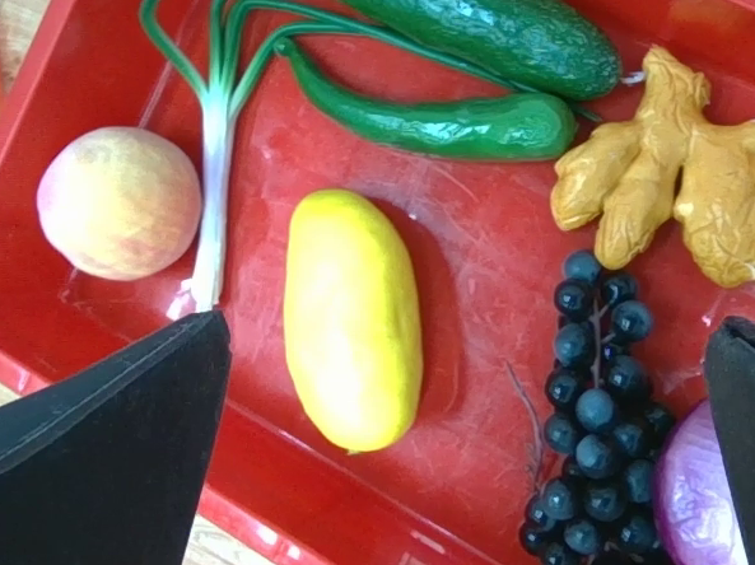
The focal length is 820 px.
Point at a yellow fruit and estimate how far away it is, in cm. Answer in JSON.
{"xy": [353, 336], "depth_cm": 35.4}
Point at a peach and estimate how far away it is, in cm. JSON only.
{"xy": [121, 196], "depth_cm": 37.7}
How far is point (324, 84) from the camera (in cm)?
40.5
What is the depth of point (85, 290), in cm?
45.0
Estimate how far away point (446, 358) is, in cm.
40.3
